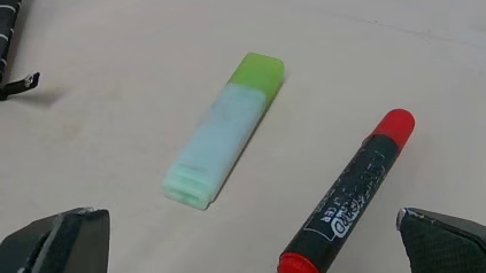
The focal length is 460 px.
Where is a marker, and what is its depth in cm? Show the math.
Location: (348, 199)
Endpoints: (331, 187), (366, 209)
Apparent span = √((366 - 331)² + (209 - 187)²) = 41 px
Actual span ≈ 1.7 cm
Distance from the camera = focal length × actual span / apparent span = 460 × 1.7 / 41 = 19.1 cm
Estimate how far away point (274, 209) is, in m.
0.21
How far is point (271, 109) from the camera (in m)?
0.26
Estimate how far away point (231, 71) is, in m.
0.28
